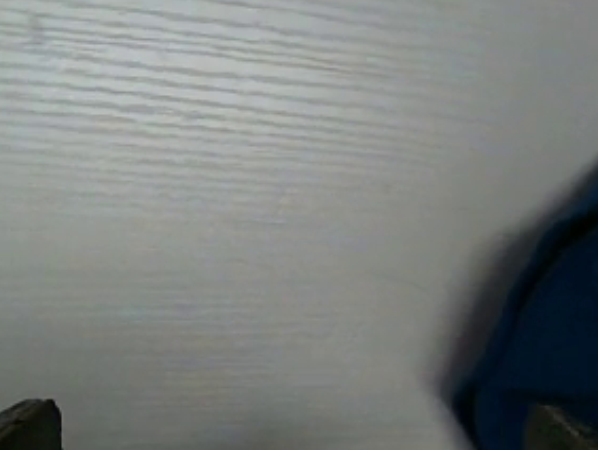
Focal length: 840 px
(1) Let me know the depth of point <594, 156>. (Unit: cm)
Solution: Approx. 24.8 cm.
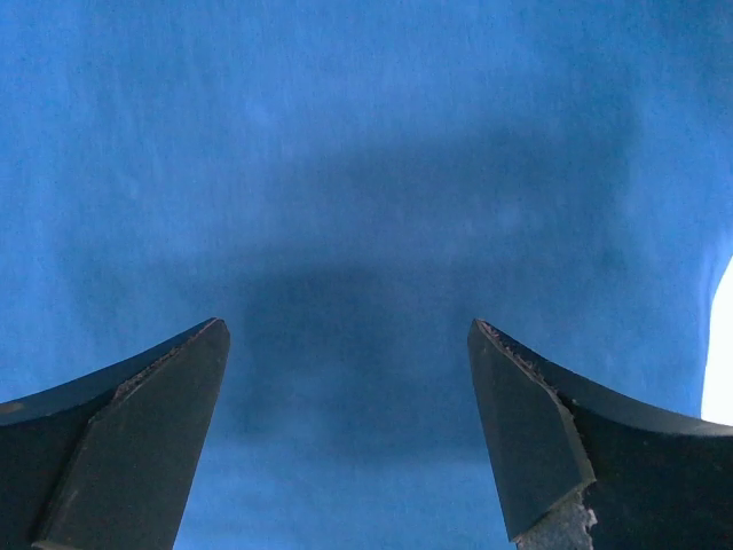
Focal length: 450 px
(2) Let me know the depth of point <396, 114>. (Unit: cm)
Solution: Approx. 14.5 cm.
